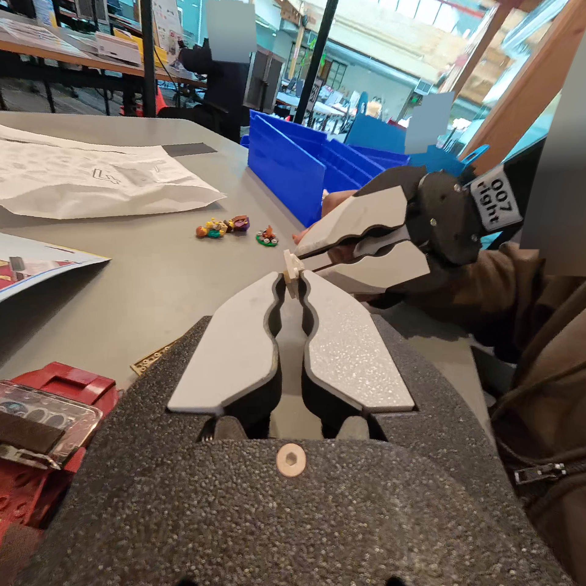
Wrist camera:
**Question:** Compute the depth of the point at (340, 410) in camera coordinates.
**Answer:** 6.7 cm

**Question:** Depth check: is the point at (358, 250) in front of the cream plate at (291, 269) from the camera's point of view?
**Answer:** No

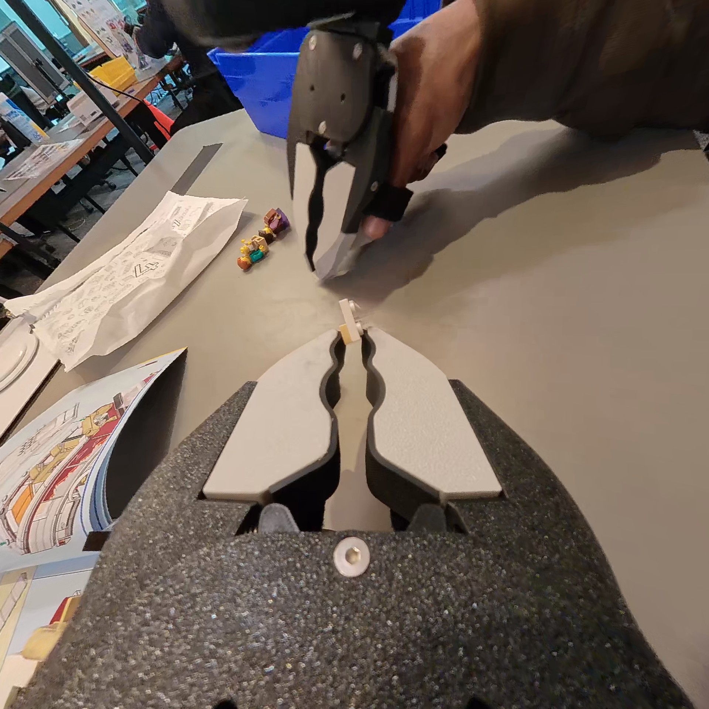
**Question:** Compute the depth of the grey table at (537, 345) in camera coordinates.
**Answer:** 18.2 cm

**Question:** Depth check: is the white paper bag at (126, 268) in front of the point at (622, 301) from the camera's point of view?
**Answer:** No

